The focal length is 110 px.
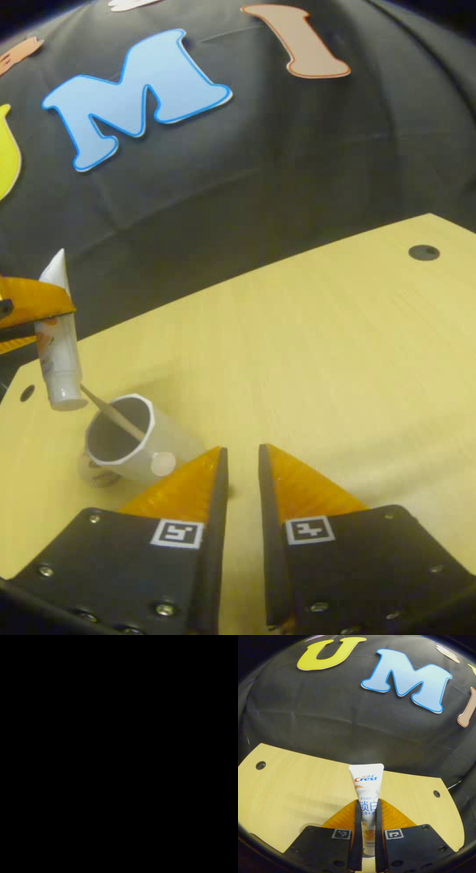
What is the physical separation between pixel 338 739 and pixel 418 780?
20.10 inches

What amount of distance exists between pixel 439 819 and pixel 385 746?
1.744 ft

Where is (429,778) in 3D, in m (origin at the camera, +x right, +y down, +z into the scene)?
(0.482, 0.186, 0.565)

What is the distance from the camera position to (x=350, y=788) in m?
0.423

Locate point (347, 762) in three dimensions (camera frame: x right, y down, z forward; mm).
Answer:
(-57, 55, 606)

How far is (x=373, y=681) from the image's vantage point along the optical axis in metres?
0.334

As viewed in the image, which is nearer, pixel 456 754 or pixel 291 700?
pixel 291 700

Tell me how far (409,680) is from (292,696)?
1.773ft

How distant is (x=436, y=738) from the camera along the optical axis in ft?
1.464

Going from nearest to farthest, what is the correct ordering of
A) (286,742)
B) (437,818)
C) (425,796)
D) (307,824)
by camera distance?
(307,824), (437,818), (425,796), (286,742)

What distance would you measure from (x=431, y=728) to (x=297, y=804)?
2.330ft

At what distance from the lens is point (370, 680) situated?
1.092 feet

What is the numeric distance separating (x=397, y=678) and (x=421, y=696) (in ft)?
0.461

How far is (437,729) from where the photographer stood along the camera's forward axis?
42.1 centimetres

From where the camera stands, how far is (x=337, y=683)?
1.131ft

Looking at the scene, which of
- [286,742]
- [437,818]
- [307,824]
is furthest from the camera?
[286,742]

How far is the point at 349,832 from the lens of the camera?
63mm

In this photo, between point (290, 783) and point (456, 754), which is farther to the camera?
point (456, 754)

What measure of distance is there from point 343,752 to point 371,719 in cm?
24.0

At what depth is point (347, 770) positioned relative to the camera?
501 mm

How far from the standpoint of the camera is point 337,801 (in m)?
0.358

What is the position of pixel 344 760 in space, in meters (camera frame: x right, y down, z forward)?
(-0.073, 0.039, 0.596)
